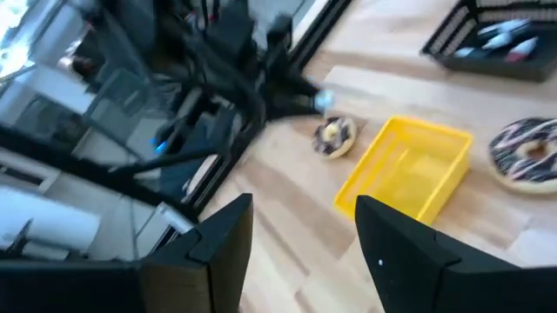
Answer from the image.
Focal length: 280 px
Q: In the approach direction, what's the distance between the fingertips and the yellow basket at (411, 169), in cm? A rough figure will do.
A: 27 cm
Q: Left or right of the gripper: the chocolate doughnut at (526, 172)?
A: Right
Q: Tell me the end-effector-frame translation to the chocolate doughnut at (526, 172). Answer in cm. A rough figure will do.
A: 24 cm to the right, 6 cm down, 16 cm forward
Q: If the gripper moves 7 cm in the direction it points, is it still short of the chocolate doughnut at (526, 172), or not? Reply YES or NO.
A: YES
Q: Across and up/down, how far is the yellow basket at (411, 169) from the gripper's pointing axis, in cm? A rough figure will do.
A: 18 cm to the right, 10 cm down
